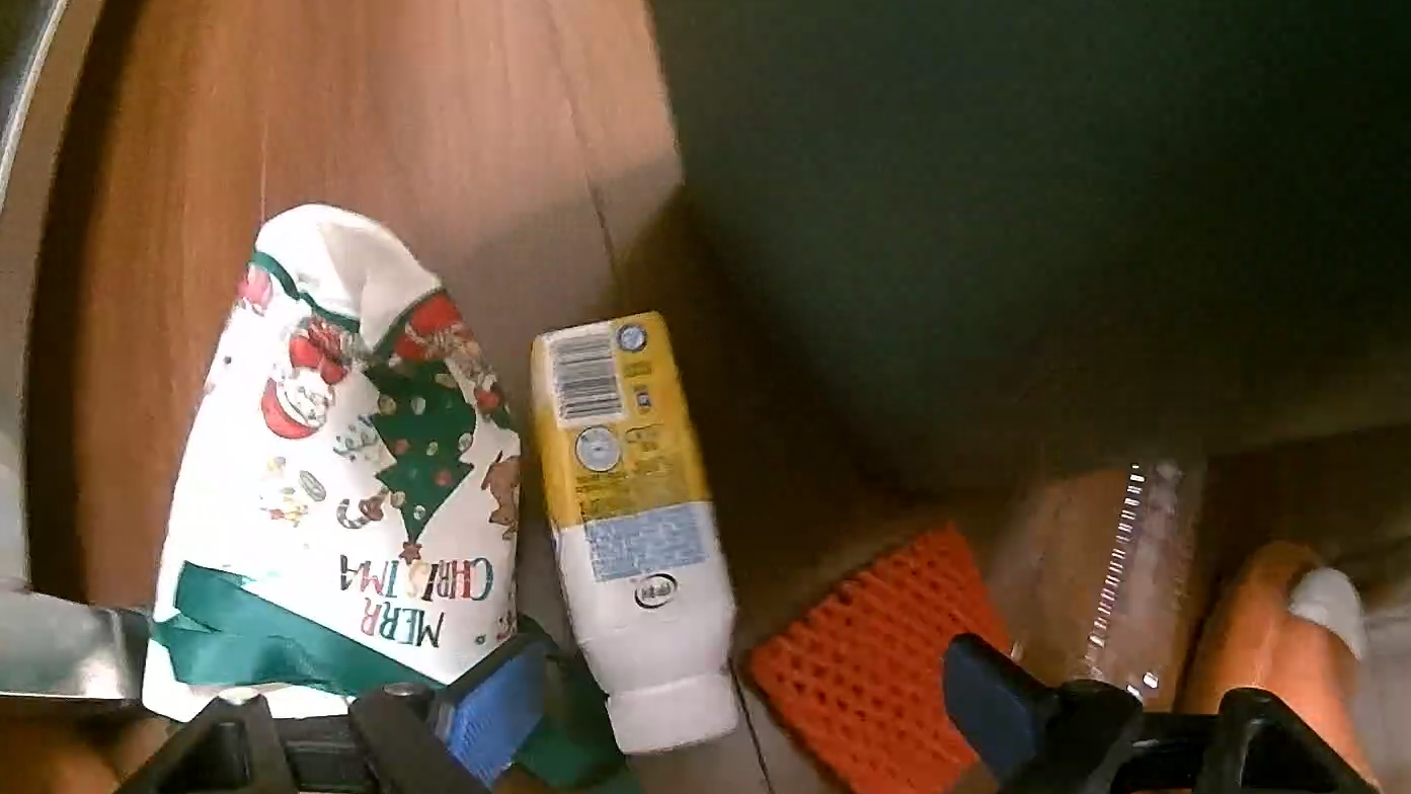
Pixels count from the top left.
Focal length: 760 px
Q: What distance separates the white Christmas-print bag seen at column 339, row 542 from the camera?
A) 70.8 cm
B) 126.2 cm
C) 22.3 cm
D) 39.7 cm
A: C)
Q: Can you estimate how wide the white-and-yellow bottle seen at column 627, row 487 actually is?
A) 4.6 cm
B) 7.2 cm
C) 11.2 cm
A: A)
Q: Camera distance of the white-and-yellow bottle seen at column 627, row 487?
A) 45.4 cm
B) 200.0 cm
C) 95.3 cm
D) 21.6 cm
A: D)
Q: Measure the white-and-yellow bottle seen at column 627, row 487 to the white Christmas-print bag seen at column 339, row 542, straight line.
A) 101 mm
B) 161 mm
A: A)
